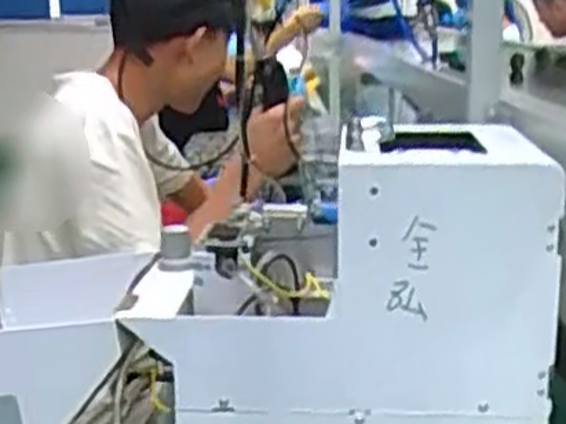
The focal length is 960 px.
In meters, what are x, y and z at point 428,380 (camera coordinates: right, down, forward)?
(0.116, 0.134, 0.752)

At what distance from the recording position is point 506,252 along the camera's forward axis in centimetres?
72.0

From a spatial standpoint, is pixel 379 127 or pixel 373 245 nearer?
pixel 373 245

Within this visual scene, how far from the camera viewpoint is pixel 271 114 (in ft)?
4.404

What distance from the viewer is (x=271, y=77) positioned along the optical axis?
4.669ft

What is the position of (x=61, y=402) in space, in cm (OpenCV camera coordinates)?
(-18.2, 15.7, 78.4)

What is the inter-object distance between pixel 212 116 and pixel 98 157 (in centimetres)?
144.0

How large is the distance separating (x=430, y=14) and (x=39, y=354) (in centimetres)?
124.1

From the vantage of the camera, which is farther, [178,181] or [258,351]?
[178,181]

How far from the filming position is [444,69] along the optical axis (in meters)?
1.724

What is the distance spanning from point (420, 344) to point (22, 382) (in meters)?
0.324

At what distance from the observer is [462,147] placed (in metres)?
0.860

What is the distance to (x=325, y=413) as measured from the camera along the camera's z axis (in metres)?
0.762

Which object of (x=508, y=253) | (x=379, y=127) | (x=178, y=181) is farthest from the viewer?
(x=178, y=181)

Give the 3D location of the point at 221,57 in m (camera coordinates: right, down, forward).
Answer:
(-0.103, -0.258, 1.623)

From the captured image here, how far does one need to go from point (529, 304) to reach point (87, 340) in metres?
0.345

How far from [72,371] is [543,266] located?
379 millimetres

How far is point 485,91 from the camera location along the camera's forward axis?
1.043 m

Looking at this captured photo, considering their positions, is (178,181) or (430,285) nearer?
(430,285)

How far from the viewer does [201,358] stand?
76.8 cm

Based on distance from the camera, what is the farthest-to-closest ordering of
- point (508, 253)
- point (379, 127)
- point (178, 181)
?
point (178, 181) → point (379, 127) → point (508, 253)

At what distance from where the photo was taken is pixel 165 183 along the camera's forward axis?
173.3 cm

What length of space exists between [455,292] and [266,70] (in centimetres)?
73.1
